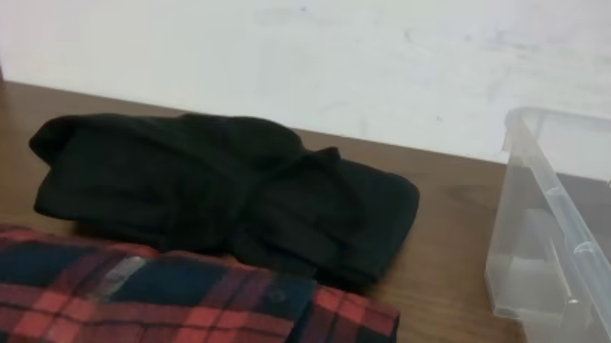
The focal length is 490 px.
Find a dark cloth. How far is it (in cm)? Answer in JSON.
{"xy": [203, 184], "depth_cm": 35.1}
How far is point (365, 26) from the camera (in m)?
0.547
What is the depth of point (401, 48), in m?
0.553
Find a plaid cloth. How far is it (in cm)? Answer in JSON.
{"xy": [15, 304], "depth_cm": 23.8}
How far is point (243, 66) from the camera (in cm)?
59.1
